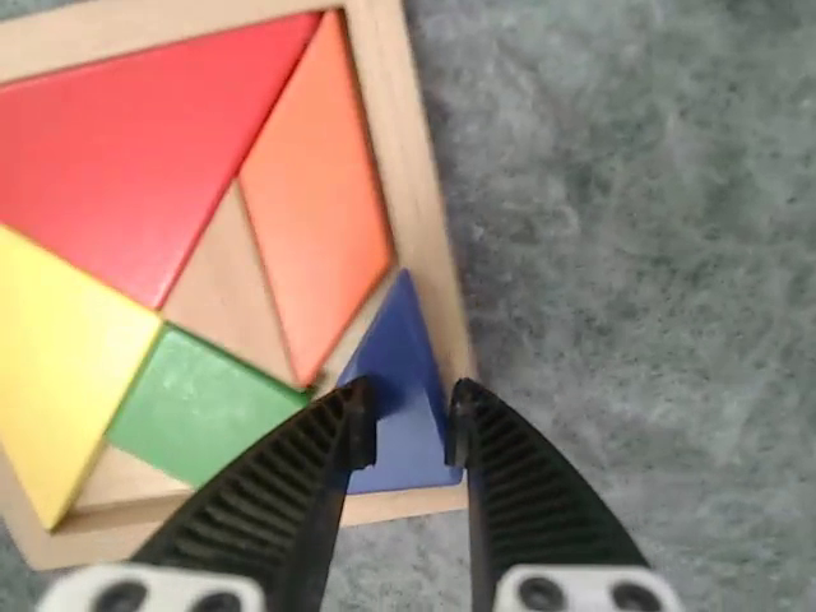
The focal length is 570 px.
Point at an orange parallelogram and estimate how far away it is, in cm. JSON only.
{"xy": [313, 204], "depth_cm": 11.2}
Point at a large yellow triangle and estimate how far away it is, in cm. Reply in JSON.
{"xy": [64, 357], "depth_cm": 12.4}
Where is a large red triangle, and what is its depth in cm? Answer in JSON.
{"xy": [140, 140], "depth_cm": 10.9}
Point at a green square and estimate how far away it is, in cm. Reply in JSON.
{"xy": [204, 408], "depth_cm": 12.8}
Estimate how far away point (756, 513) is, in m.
0.142
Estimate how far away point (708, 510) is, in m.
0.142
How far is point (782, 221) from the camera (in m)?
0.118
